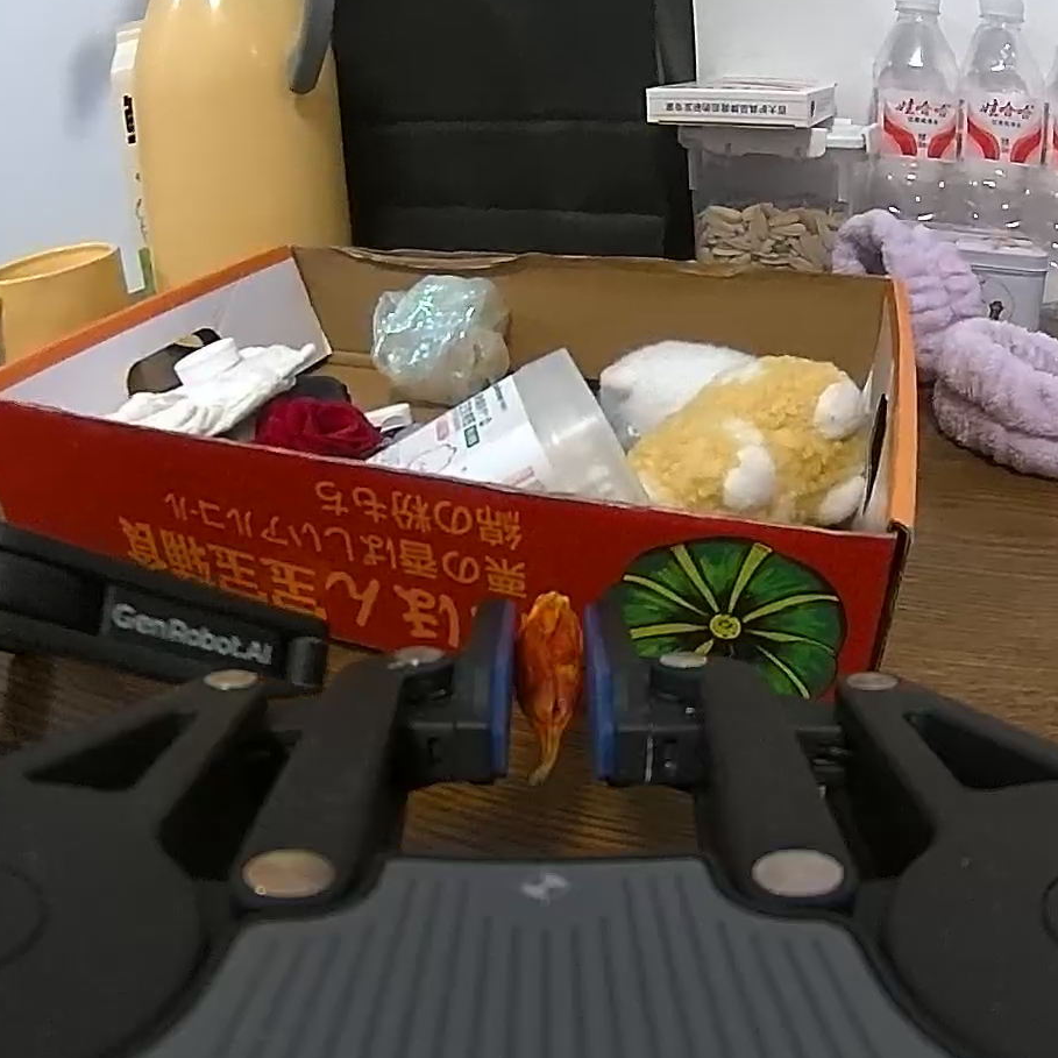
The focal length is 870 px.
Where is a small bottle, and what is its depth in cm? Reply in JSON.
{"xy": [917, 103], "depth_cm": 53.2}
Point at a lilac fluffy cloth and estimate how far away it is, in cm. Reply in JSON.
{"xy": [1014, 397], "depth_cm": 33.1}
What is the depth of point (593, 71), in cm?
54.2
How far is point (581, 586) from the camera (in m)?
0.21
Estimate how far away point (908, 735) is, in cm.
7.6
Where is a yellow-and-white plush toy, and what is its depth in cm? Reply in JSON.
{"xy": [775, 439], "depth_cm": 27.8}
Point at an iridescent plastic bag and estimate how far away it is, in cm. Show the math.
Pixel: (439, 334)
Endpoints: (373, 340), (504, 340)
Apparent span = 504 − 373 = 131 px
Actual span ≈ 6.4 cm
Depth = focal length × actual span / apparent span = 870 × 6.4 / 131 = 42.5 cm
